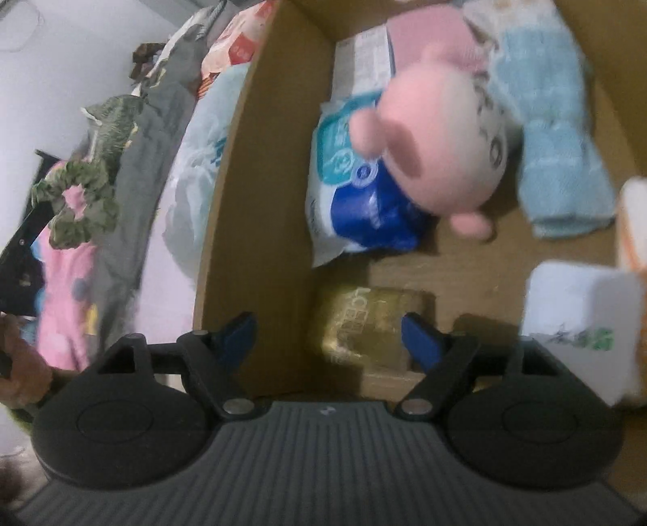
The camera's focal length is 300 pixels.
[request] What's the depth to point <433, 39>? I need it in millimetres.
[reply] 225 millimetres
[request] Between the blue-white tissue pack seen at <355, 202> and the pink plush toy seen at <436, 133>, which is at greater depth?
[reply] The blue-white tissue pack
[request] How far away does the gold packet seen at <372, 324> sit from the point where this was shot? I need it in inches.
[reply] 8.1 inches
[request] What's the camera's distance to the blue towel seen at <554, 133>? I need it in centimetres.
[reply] 14.5 centimetres
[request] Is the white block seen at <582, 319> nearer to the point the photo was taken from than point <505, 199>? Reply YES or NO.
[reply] YES
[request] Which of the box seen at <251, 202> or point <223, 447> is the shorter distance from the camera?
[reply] Point <223, 447>
